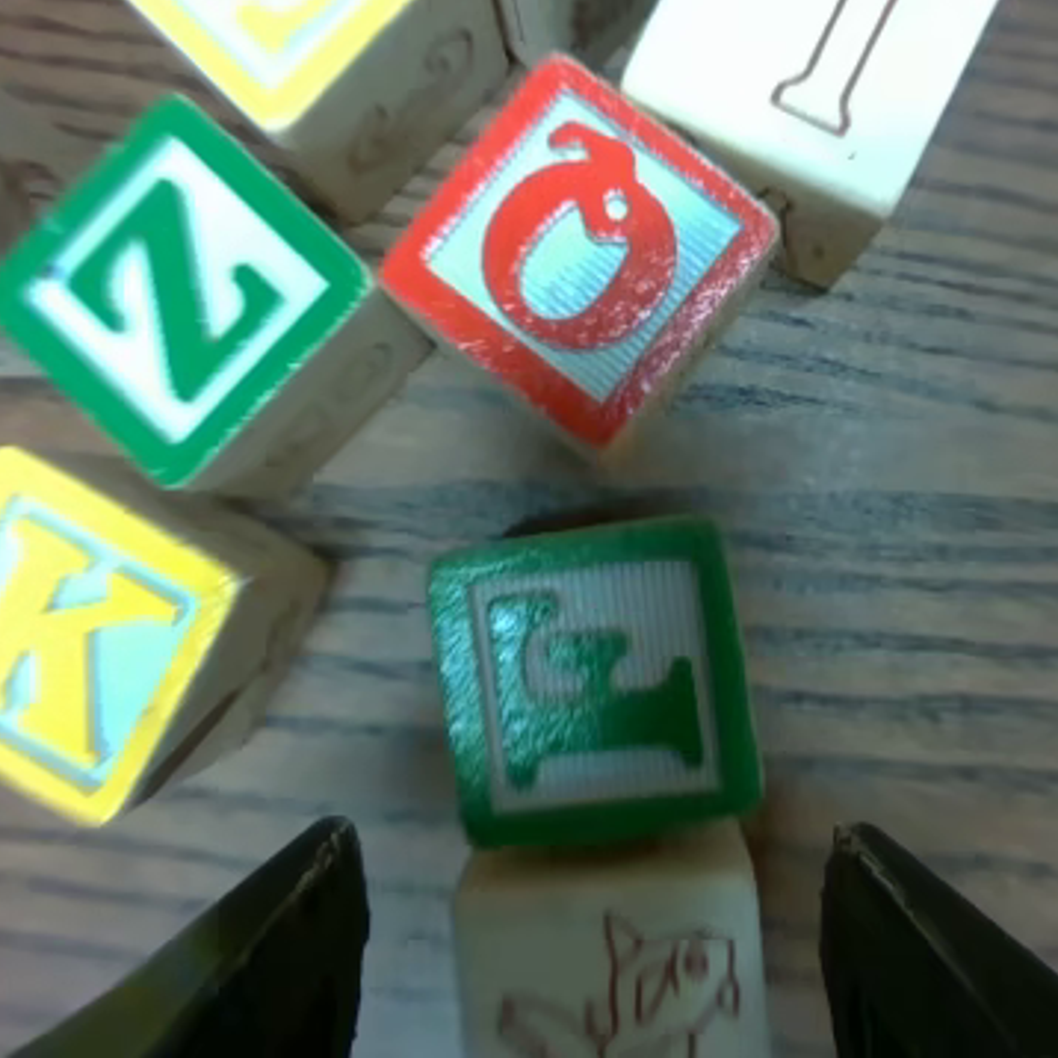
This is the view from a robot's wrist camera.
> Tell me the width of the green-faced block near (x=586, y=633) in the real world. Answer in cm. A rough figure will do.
3 cm
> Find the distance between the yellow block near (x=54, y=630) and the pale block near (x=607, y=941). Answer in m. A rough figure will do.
0.06 m
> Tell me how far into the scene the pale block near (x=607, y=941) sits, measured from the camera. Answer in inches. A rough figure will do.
4 in
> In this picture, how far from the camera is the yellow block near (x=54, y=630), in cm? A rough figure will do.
10 cm
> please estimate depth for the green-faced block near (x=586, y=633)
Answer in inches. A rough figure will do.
4 in
